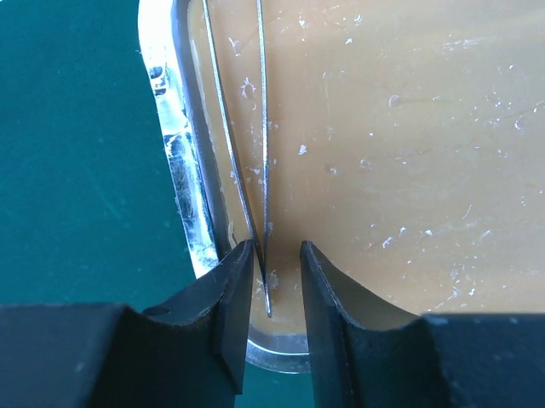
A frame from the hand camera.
Estimate the extra distance from the camera to the spot at pixel (218, 298) compared with the spot at pixel (67, 311). Tell me briefly.
By about 4.9 cm.
how far away is the spot at pixel (154, 212) from the camera in this shot
Tell me briefly.
About 15.4 cm from the camera.
Camera-to-spot at pixel (506, 104) range? Tell me briefly.
Roughly 12.7 cm.
Can you tell how far the spot at pixel (227, 143) is from the camera? Tell me briefly.
That's 13.8 cm.
How far does the camera sit from the spot at pixel (153, 42)? Tell me briefly.
Looks like 12.4 cm.
How far does the camera sit from the spot at pixel (168, 137)? Tell me briefly.
It's about 13.4 cm away.
